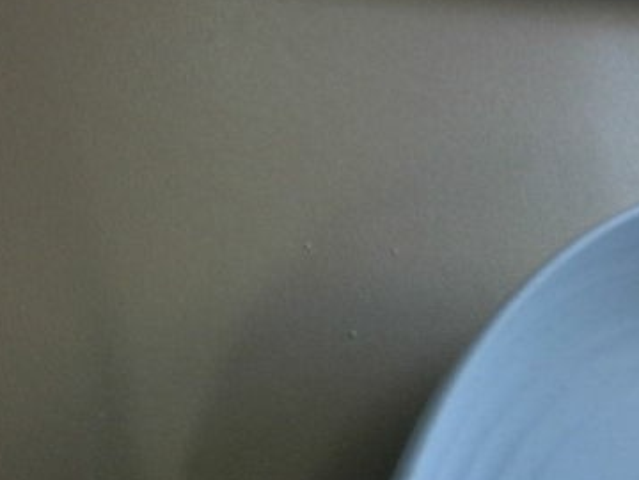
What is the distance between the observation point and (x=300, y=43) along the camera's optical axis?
0.208 meters

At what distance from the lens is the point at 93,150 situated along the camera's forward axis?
0.181 metres

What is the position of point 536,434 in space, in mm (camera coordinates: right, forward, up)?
(51, 191, -45)

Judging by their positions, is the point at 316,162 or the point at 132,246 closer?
the point at 132,246

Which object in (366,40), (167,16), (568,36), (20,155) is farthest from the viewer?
(568,36)

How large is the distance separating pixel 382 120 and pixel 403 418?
2.95 inches

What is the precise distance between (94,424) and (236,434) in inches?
1.21

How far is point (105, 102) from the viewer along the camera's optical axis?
0.605ft

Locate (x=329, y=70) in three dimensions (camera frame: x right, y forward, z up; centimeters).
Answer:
(0.2, 20.9, 4.2)

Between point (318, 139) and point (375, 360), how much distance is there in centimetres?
5.5

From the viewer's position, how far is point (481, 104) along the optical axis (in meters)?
0.226

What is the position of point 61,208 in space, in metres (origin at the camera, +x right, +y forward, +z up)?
(-0.055, 0.175, 0.007)

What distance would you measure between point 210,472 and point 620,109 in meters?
0.159

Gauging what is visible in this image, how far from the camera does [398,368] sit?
198mm

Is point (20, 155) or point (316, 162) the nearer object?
point (20, 155)

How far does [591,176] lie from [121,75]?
13.2cm

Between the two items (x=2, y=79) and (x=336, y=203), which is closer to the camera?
(x=2, y=79)

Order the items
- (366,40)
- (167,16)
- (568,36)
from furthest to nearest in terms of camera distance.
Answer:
(568,36), (366,40), (167,16)

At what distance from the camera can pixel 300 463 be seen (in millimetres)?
183

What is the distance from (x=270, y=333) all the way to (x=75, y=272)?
0.148 feet

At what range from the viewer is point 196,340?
180 millimetres

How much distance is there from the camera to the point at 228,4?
0.202 m

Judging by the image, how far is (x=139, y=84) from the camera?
188 mm
